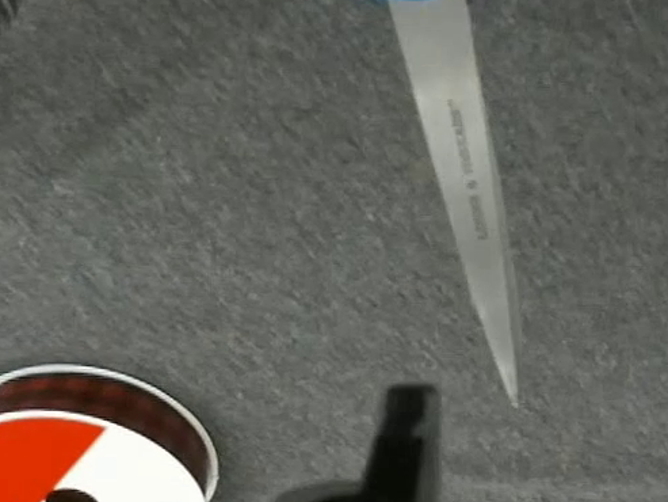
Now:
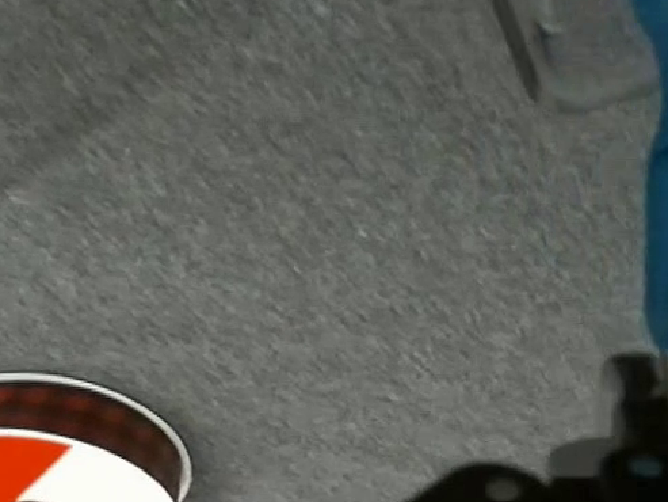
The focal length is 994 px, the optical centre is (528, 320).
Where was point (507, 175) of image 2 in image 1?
[499, 155]
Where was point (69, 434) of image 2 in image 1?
[104, 417]
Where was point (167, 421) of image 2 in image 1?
[195, 415]
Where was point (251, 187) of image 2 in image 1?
[268, 172]
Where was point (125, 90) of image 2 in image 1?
[156, 80]
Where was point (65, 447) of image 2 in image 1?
[100, 428]
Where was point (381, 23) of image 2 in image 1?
[379, 10]
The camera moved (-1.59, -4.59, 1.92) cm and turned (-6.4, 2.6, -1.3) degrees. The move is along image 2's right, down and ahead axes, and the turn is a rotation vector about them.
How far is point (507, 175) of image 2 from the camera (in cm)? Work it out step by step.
Same point in image 1: (499, 155)
Lens distortion: small
With the camera's turn undone = (499, 155) rotated by (6.4, -2.6, 1.3) degrees = (458, 37)
Parallax in y = 37 - 175 = -138 px
Pixels from centre = 37 - 320 = -283 px
Depth = (focal length · move down - pixels from centre · move ahead) / parallax = (994 · (-4.59) - (-283) · 1.92) / (-138) = (-4562.46 - (-543.36)) / (-138) = -4019.1 / (-138) = 29.1 cm
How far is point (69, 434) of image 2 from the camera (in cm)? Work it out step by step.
Same point in image 1: (104, 417)
Lens distortion: small
With the camera's turn undone = (104, 417) rotated by (6.4, -2.6, 1.3) degrees = (51, 296)
Parallax in y = 296 - 434 = -138 px
Pixels from centre = 296 - 320 = -24 px
Depth = (focal length · move down - pixels from centre · move ahead) / parallax = (994 · (-4.59) - (-24) · 1.92) / (-138) = (-4562.46 - (-46.08)) / (-138) = -4516.38 / (-138) = 32.7 cm
